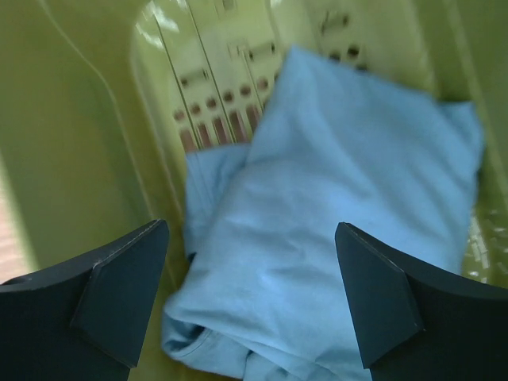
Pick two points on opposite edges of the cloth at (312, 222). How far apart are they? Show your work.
Real size ≈ 21.1 cm
Edge pixels: (187, 196), (463, 254)
Apparent size = √((463 - 187)² + (254 - 196)²) = 282 px
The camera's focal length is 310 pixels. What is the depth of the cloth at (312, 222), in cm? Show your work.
Distance = focal length · real size / apparent size = 310 · 21.1 / 282 = 23.2 cm
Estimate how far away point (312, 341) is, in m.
0.21
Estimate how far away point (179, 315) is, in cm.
19.7
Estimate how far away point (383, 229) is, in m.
0.20
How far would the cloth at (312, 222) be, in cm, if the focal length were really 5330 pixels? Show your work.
Distance = focal length · real size / apparent size = 5330 · 21.1 / 282 = 398.8 cm
